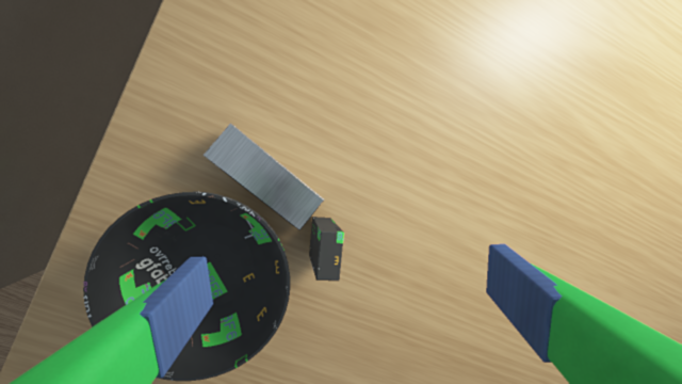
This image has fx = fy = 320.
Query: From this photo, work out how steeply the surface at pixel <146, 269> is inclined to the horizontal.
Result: around 43°
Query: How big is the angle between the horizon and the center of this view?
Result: around 79°
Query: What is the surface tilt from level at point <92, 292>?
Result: around 85°
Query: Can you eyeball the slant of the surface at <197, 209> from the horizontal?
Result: around 48°
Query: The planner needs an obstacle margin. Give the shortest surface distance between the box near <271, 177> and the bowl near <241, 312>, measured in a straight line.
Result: around 13 millimeters
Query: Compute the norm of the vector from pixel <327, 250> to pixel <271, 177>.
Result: around 84 millimeters
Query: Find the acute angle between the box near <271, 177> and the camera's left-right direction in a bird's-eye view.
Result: around 40°
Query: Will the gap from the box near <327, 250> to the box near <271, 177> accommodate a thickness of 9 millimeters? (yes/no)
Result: no
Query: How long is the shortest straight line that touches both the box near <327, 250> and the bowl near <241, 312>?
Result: around 20 millimeters
